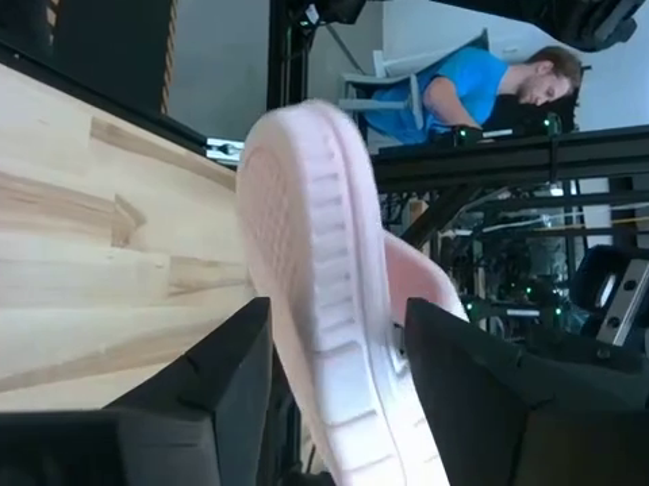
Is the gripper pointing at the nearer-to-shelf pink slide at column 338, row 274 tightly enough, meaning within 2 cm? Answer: yes
